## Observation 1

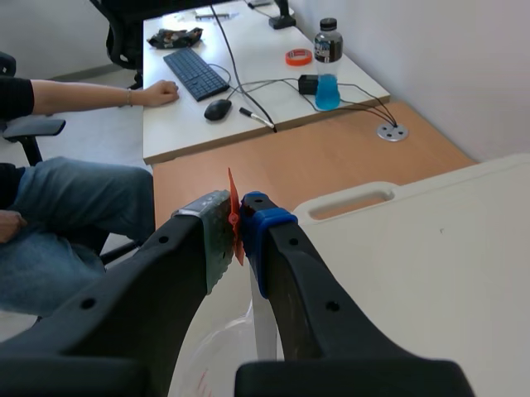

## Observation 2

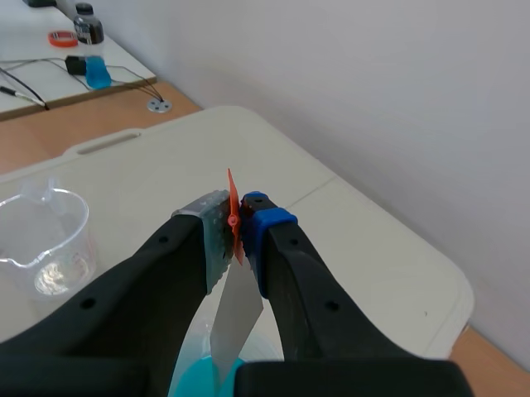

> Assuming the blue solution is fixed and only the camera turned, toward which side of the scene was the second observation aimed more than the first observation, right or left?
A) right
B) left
A)
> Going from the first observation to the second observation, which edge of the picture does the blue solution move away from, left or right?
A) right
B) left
A)
